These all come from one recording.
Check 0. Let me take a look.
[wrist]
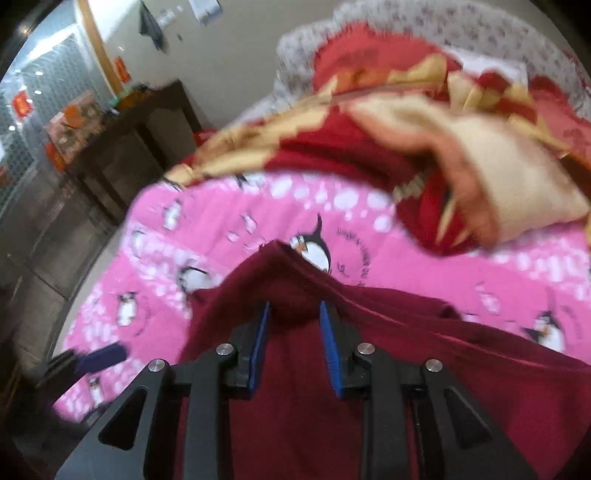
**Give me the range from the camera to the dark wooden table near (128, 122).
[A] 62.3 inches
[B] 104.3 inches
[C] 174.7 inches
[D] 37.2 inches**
[D] 37.2 inches

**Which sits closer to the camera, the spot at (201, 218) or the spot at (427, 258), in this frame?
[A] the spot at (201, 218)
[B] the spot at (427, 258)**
[B] the spot at (427, 258)

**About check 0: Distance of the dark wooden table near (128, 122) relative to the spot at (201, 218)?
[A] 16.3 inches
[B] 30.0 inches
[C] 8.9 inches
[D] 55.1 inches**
[D] 55.1 inches

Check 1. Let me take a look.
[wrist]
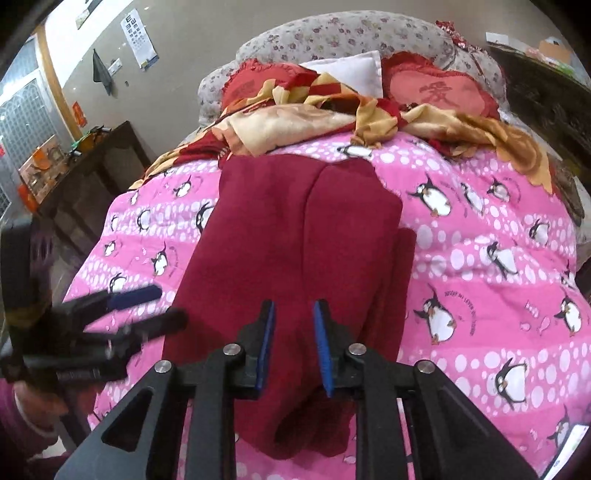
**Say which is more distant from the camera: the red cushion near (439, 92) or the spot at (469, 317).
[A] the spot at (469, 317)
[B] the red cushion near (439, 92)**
[B] the red cushion near (439, 92)

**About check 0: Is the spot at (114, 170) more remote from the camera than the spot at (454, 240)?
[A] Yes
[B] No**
[A] Yes

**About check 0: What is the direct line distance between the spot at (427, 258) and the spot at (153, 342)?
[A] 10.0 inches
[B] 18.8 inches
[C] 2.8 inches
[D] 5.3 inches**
[A] 10.0 inches

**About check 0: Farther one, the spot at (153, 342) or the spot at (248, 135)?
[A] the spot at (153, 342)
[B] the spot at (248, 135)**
[B] the spot at (248, 135)

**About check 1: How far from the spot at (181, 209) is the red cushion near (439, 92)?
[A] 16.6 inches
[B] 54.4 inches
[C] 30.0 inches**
[C] 30.0 inches

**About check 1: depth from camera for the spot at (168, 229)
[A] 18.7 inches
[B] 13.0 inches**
[B] 13.0 inches

